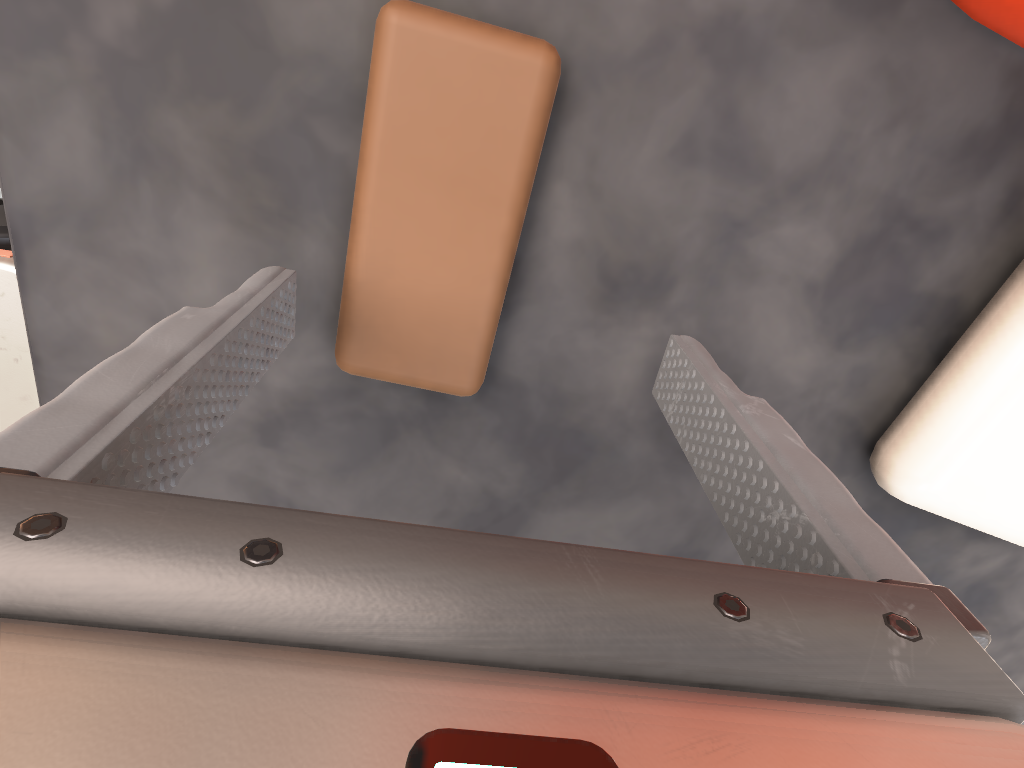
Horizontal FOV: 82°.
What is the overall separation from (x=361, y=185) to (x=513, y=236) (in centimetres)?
5.4

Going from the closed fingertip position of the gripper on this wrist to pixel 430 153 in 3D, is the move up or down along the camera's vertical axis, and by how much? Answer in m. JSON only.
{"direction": "up", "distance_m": 0.058}

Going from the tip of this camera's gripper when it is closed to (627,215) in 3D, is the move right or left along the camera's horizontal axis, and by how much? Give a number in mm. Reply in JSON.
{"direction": "right", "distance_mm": 53}

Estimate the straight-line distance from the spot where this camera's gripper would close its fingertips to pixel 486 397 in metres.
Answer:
0.051

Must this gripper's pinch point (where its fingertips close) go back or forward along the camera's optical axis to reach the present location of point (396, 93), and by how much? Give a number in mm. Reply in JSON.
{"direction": "back", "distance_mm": 21}

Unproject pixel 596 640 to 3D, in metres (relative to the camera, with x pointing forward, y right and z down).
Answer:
(0.067, 0.010, 0.029)

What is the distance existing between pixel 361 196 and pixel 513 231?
0.174 feet

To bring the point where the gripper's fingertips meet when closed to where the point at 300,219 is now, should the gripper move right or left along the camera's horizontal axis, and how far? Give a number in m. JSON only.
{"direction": "left", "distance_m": 0.068}

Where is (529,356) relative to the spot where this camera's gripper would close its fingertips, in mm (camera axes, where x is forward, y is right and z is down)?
(38, 17, 6)

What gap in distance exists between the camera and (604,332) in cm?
24.1

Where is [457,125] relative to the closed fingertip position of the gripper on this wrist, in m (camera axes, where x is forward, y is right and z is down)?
(-0.017, -0.008, -0.066)

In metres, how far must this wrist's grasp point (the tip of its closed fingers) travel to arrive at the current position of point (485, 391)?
0.049

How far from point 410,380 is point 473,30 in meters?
0.121

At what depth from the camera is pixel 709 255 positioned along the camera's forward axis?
0.750 ft

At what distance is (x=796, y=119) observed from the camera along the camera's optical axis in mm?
208

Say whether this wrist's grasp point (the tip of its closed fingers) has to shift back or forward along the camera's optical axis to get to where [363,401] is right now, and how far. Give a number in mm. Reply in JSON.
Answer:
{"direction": "forward", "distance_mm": 44}

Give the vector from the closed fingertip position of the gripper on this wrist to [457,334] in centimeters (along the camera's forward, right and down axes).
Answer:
(1.5, -1.1, -0.1)

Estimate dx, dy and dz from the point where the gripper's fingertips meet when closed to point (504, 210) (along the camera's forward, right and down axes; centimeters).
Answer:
(-0.4, 0.7, -4.2)

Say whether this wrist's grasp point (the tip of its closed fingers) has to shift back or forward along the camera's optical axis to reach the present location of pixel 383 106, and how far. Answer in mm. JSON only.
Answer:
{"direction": "back", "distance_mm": 20}

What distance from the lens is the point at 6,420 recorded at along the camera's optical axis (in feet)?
1.325
